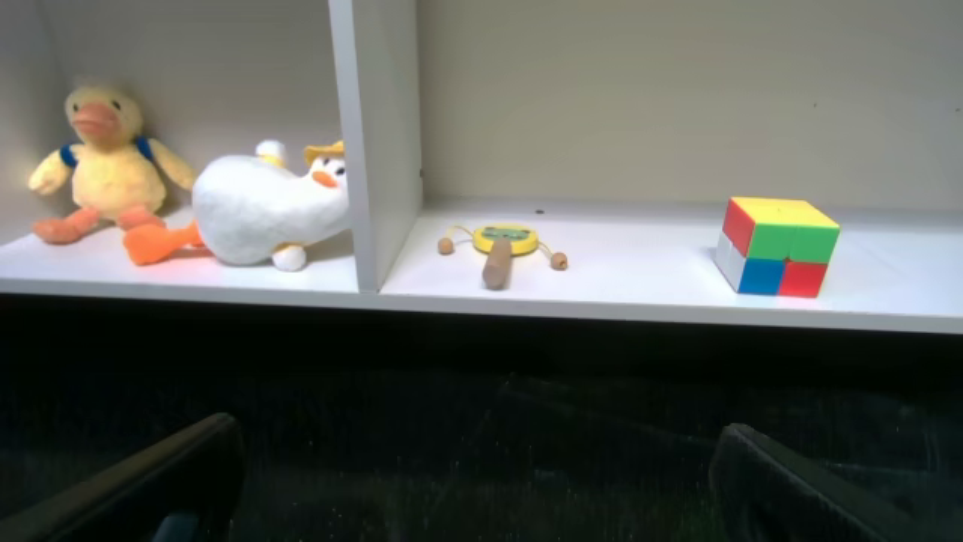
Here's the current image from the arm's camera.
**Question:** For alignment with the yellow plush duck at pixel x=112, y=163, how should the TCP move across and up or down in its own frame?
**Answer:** left by 30.1 centimetres, down by 3.3 centimetres

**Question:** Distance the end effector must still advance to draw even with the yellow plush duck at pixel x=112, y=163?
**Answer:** about 31.0 centimetres

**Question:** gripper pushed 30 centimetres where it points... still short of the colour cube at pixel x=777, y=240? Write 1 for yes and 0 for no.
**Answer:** 0

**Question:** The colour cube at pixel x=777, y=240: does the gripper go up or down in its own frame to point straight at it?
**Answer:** down

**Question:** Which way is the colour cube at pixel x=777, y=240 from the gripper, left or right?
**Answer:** right

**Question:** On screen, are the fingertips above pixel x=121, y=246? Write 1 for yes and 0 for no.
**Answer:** 0

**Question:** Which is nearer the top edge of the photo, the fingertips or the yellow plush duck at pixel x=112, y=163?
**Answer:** the yellow plush duck at pixel x=112, y=163

